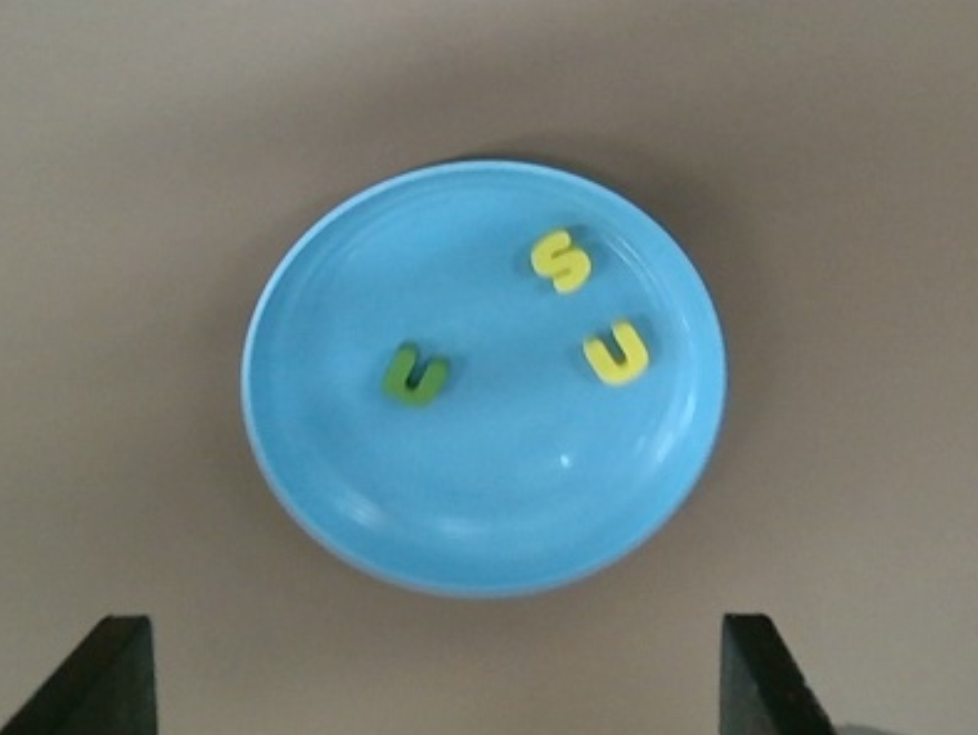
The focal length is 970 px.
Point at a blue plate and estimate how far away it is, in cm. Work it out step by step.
Position in the image: (475, 460)
Endpoints: (242, 378), (723, 378)
Size in pixels = 723 − 242 = 481 px
Real size ≈ 19.7 cm
Distance from the camera = focal length × real size / size in pixels = 970 × 19.7 / 481 = 39.7 cm
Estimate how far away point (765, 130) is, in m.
0.387
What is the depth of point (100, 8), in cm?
35.8
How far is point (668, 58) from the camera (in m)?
0.375
